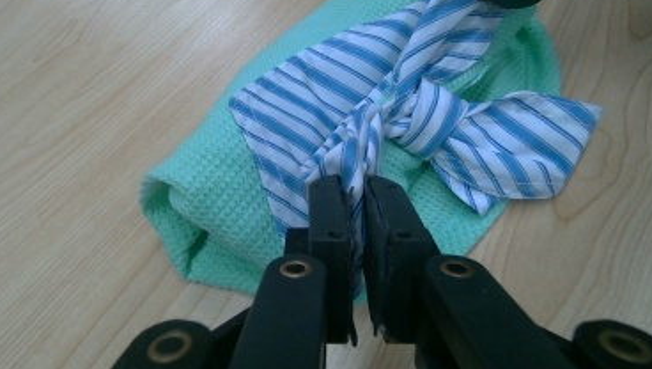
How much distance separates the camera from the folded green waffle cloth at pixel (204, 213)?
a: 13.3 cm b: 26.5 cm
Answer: a
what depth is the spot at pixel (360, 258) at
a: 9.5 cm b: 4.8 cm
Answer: a
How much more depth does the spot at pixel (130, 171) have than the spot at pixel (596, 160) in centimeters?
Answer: 2.4 cm
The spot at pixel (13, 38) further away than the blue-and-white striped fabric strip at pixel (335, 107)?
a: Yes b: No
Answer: a
